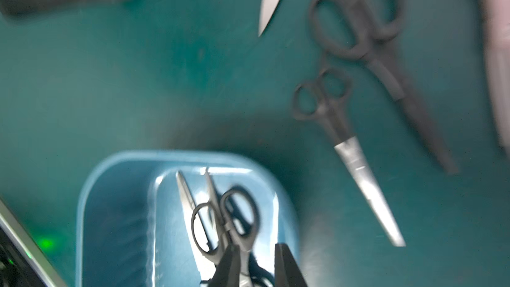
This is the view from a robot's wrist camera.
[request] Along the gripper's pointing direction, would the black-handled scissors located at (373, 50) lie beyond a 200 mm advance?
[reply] nope
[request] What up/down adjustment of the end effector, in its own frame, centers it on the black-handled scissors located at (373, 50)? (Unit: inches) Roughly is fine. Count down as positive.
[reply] -3
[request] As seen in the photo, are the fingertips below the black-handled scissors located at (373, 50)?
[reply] yep
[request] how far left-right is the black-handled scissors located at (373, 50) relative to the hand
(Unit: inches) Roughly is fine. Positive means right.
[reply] 4
